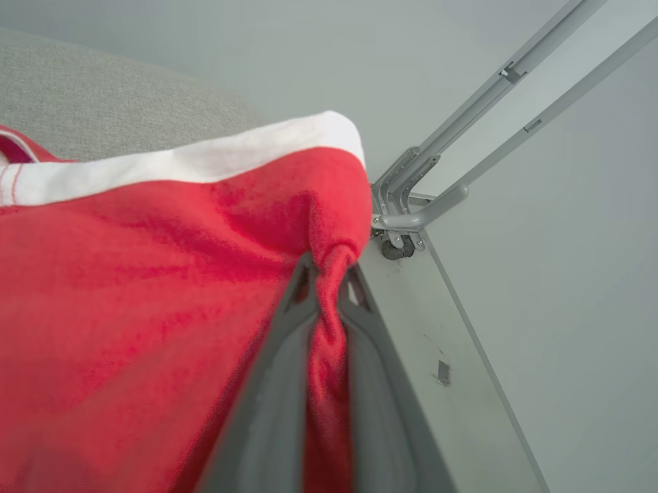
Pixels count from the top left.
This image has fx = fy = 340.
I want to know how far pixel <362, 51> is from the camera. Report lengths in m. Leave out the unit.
0.629

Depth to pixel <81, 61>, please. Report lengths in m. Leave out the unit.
0.256

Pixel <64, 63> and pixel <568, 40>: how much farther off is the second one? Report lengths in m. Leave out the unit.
0.416

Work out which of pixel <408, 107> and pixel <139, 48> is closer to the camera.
pixel <139, 48>

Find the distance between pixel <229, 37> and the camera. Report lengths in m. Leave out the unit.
0.540

